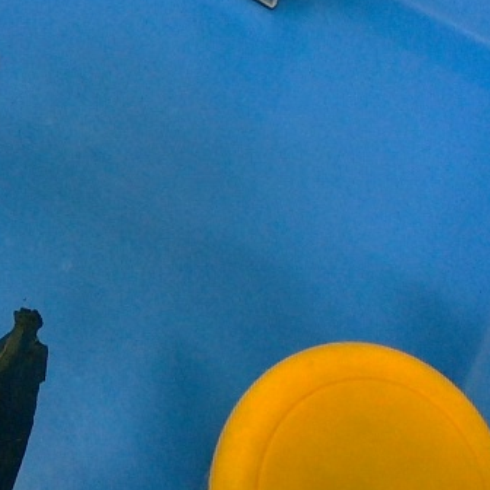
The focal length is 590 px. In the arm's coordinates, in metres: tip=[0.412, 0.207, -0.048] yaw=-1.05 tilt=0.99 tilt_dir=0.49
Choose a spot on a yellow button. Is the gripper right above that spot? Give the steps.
Yellow button: at (360, 451)
Where the gripper would land: (256, 393)
Error right in the image ≈ 0.008 m
Error up in the image ≈ -0.018 m
Image right, in the arm's axes = (cos(yaw), sin(yaw)) = (cos(-1.05), sin(-1.05)) = (0.498, -0.867)
Image up, in the arm's axes = (-sin(yaw), cos(yaw)) = (0.867, 0.498)
Move = error right × image right + error up × image up = 0.008 × (0.498, -0.867) + (-0.018) × (0.867, 0.498) = (-0.012, -0.016) m
New position = tip + move = (0.412, 0.207) + (-0.012, -0.016) = (0.400, 0.191) m
Length of the move = √((-0.012)² + (-0.016)²) = 0.02000 m
Lined up (within 0.02 m)? 0.02000 ≥ 0.02, so no
